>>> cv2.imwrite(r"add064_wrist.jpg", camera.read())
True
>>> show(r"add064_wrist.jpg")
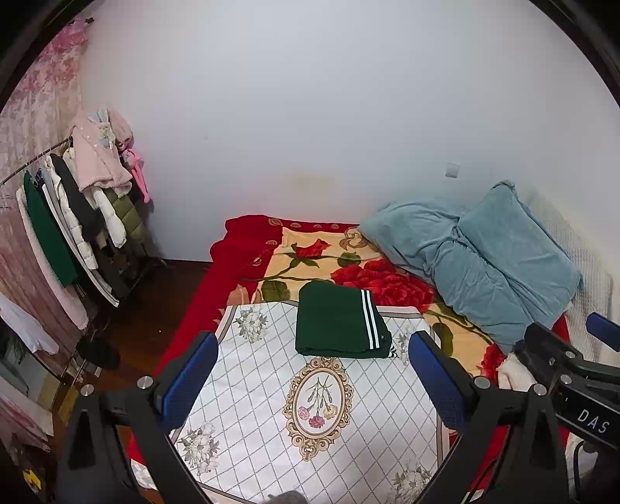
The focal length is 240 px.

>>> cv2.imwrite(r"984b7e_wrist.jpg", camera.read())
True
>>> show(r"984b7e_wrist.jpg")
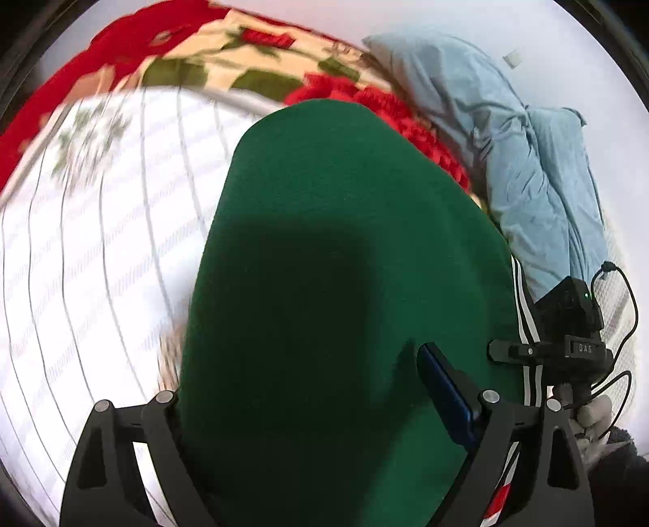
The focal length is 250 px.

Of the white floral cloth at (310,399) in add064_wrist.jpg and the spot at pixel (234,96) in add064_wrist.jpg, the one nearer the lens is the white floral cloth at (310,399) in add064_wrist.jpg.
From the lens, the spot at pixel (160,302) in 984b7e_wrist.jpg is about 19.3 cm away.
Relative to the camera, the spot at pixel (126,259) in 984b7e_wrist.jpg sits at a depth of 18.7 cm.
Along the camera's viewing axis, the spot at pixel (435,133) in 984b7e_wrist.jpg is 54.5 cm out.
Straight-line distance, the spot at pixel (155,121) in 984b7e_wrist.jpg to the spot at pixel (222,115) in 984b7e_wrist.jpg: 10.0 cm.
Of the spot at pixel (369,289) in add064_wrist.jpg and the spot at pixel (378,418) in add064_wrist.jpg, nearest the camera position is the spot at pixel (378,418) in add064_wrist.jpg.
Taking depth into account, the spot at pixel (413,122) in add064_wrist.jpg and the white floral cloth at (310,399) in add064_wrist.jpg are 131.9 cm apart.
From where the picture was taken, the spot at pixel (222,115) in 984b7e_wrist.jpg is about 28.3 cm away.
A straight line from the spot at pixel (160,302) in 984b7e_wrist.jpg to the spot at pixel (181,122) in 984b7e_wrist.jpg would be 24.1 cm long.
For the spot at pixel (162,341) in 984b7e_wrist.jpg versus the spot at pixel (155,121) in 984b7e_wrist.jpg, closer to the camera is the spot at pixel (162,341) in 984b7e_wrist.jpg.
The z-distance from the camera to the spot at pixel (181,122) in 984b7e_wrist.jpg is 24.9 cm.
